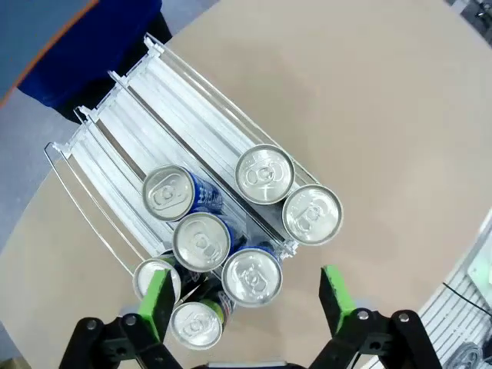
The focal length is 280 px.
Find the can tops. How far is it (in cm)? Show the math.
Position in the image: (201, 241)
Endpoints: (172, 242), (231, 242)
Size in pixels = 231 − 172 = 59 px
Actual size ≈ 5.2 cm
Depth = focal length × actual size / size in pixels = 280 × 5.2 / 59 = 24.7 cm
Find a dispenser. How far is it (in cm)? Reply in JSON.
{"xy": [147, 101], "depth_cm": 39.6}
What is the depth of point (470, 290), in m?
0.451
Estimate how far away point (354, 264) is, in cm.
35.6
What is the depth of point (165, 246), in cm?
37.4
